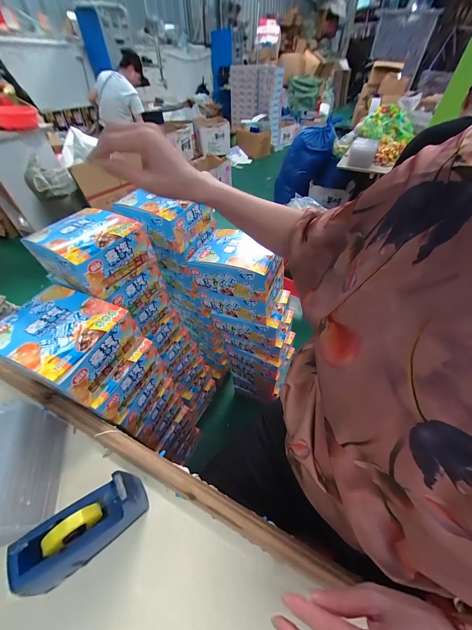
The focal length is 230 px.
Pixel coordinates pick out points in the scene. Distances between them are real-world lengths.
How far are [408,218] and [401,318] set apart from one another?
0.071 m

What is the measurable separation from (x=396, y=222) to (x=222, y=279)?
413mm

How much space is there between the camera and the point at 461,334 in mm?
143

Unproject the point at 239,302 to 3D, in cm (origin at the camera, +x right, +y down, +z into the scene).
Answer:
(1.0, -3.3, 59.6)

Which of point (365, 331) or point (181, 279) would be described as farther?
point (181, 279)

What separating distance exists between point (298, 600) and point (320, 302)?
28.7cm

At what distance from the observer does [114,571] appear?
305mm

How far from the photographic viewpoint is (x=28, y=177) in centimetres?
151.0

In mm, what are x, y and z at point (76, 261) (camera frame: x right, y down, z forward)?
(-270, -90, 389)

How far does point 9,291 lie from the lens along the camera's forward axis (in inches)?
74.53

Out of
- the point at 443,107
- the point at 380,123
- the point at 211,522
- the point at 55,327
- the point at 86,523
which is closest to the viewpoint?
the point at 86,523

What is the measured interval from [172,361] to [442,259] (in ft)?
2.166

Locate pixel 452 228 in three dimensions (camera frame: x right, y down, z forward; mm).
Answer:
(138, -55, 147)

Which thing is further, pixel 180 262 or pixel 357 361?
pixel 180 262

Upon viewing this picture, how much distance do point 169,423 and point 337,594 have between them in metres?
0.533

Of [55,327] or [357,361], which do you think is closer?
[357,361]

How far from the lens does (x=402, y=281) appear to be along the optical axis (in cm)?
16.9

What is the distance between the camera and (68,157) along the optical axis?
1.869m

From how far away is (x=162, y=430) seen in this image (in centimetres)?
63.6

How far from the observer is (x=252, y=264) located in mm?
514

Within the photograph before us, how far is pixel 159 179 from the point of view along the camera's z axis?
27.8 centimetres

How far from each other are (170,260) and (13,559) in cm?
56.6

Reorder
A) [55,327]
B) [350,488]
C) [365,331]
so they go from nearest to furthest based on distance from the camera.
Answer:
[365,331]
[350,488]
[55,327]
